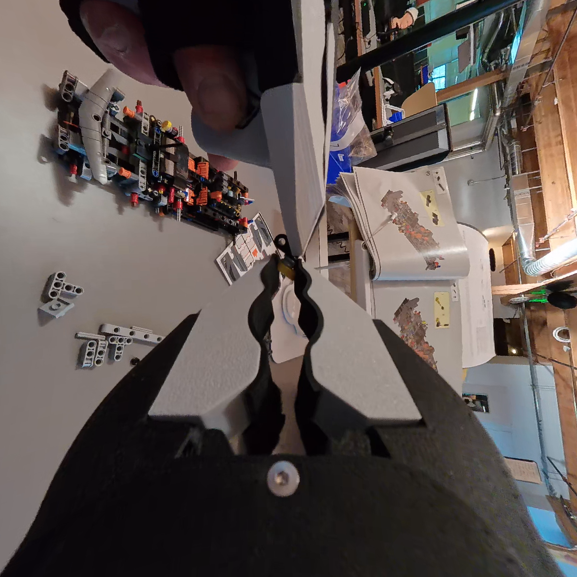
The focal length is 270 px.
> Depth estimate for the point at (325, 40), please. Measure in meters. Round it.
From the lens, the point at (325, 40) is about 0.11 meters away.
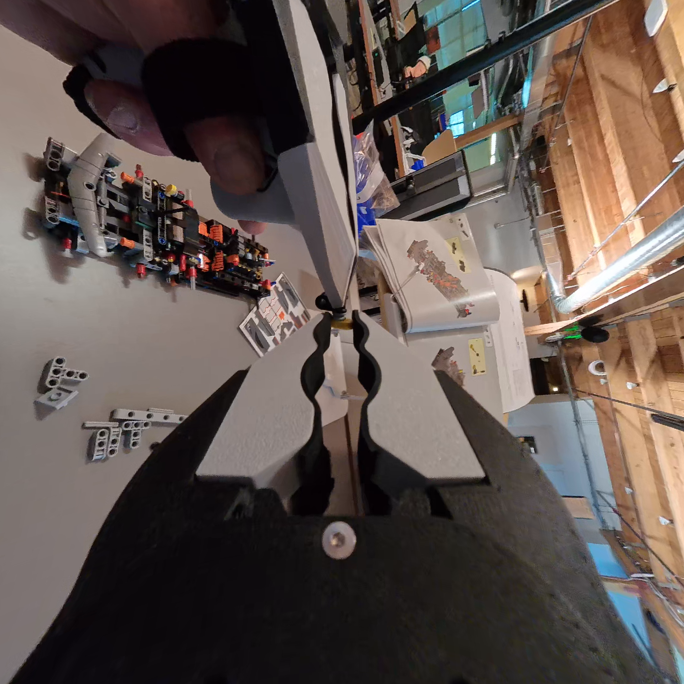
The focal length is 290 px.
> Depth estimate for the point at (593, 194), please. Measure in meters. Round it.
From the lens, the point at (593, 194) is about 4.80 meters away.
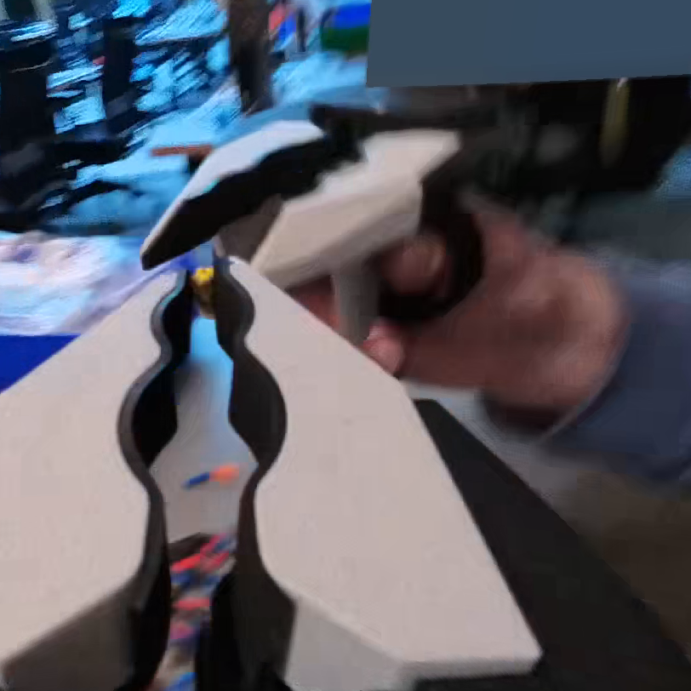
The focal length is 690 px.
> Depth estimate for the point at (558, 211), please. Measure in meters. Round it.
From the lens, the point at (558, 211) is about 2.57 meters away.
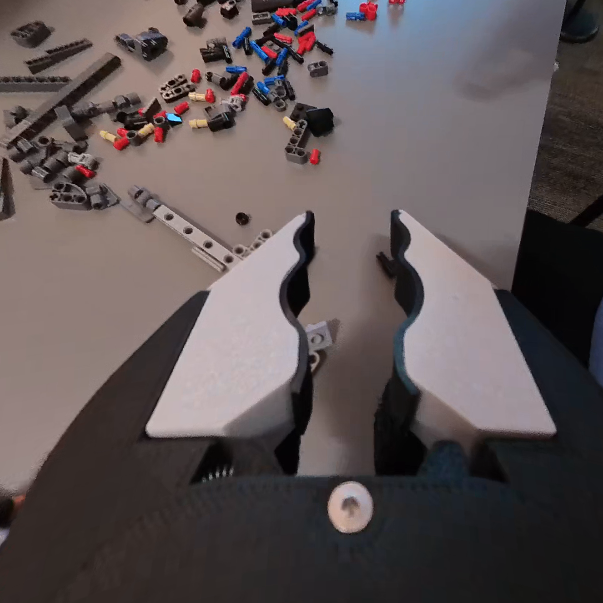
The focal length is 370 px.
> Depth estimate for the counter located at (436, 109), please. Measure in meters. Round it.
From the lens, the counter located at (436, 109) is about 0.25 meters away.
